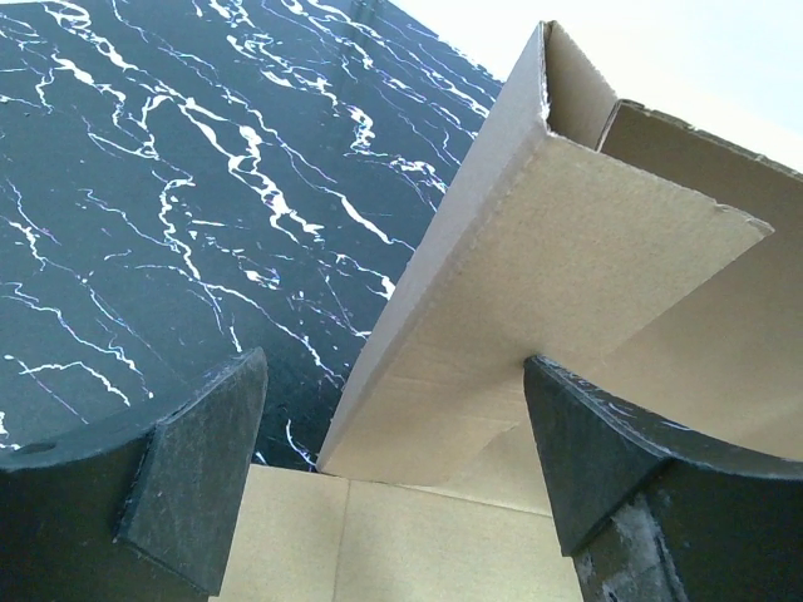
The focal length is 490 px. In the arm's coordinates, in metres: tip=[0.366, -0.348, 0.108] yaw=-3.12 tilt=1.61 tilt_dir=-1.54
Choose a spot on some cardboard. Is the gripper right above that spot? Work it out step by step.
Cardboard: pixel (558, 245)
Where the gripper would land: (397, 369)
Gap right in the image: about 0.019 m
Gap up in the image: about 0.001 m
Image right, in the arm's axes = (cos(yaw), sin(yaw)) = (cos(-3.12), sin(-3.12)) = (-1.000, -0.022)
Image up, in the arm's axes = (-sin(yaw), cos(yaw)) = (0.022, -1.000)
Move = gap right * image right + gap up * image up = 0.019 * (-1.000, -0.022) + 0.001 * (0.022, -1.000) = (-0.019, -0.001) m
Target = tip + move = (0.366, -0.348) + (-0.019, -0.001) = (0.347, -0.349) m
Distance to move = sqrt((-0.019)^2 + (-0.001)^2) = 0.019 m
Lined up (within 0.02 m)? 0.019 < 0.02, so yes
